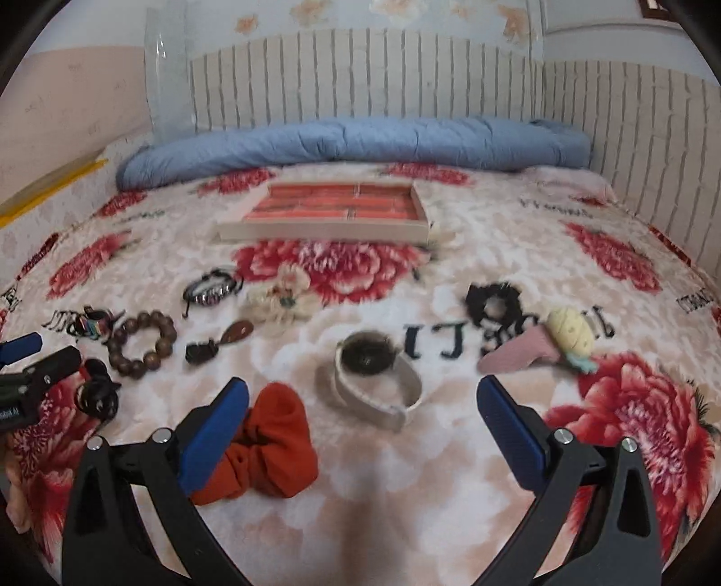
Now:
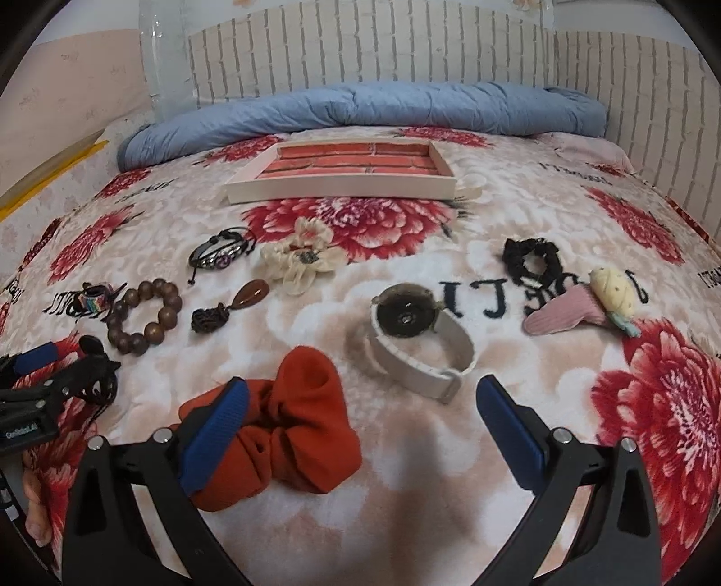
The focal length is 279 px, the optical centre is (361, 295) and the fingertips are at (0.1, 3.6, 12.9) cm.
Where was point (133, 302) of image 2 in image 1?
[131, 329]
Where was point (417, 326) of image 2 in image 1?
[378, 366]
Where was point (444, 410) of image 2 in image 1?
[395, 438]
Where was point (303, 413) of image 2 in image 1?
[275, 434]
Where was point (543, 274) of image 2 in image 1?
[503, 317]
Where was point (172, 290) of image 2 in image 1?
[168, 323]
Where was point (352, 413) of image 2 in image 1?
[316, 436]
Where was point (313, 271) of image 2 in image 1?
[291, 314]
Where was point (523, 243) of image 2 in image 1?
[485, 289]
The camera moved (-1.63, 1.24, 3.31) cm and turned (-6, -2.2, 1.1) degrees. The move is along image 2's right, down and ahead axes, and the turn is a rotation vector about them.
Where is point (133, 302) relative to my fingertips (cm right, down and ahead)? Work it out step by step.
In image 1: (131, 329)
Lens distortion: too large to triangulate
Estimated depth ≈ 21.8 cm
Right of the camera ≈ -23.9 cm
Down from the camera ≈ 0.7 cm
From the fingertips = (right, down, depth) - fingertips = (-23.9, 0.7, 21.8) - (0.1, 3.6, 12.9) = (-24.0, -2.9, 8.9) cm
Between the fingers? no
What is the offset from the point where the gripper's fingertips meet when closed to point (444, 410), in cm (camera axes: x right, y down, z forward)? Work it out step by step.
In image 1: (395, 438)
Lens distortion: too large to triangulate
Estimated depth ≈ 14.1 cm
Right of the camera ≈ 4.7 cm
Down from the camera ≈ 6.4 cm
From the fingertips = (right, down, depth) - fingertips = (4.7, 6.4, 14.1) - (0.1, 3.6, 12.9) = (4.6, 2.8, 1.2) cm
Between the fingers? no
